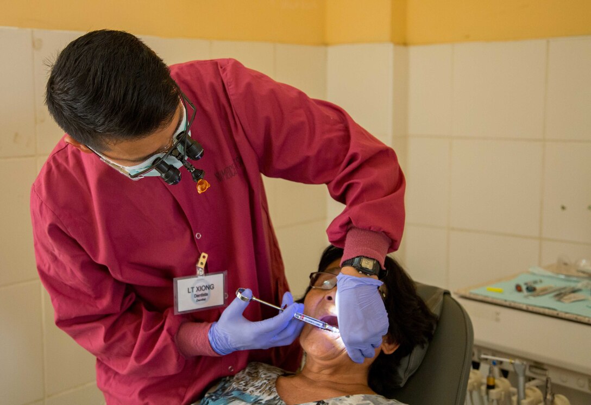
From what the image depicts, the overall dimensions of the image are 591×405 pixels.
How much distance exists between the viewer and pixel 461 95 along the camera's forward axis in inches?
111

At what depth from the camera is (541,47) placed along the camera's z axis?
259 cm

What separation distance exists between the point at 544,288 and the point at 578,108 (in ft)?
2.72

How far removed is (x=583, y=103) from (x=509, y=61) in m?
0.36

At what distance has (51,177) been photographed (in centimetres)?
145

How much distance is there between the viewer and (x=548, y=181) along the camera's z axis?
8.66 feet

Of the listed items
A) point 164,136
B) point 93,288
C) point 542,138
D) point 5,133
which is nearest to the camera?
point 164,136

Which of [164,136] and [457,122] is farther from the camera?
[457,122]

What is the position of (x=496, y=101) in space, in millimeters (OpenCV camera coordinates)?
(891, -448, 2734)

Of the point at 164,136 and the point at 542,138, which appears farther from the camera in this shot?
the point at 542,138

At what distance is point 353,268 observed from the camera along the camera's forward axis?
56.1 inches

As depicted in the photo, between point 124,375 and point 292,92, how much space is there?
2.88 ft

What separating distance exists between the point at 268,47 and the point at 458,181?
3.54ft

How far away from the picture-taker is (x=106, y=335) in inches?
62.0

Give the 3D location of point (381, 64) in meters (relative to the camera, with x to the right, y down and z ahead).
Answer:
(0.41, -0.65, 2.92)

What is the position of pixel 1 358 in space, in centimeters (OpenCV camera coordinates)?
(-97, 51, 204)

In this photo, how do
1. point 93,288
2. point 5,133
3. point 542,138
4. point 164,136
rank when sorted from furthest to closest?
point 542,138 > point 5,133 > point 93,288 > point 164,136

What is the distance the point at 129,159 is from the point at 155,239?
365 millimetres

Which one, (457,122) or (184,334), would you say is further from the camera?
(457,122)

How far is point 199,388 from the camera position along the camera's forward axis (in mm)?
1715

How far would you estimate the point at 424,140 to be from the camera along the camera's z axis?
9.80 feet

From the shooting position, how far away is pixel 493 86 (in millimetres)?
2736

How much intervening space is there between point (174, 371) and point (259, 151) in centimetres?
61
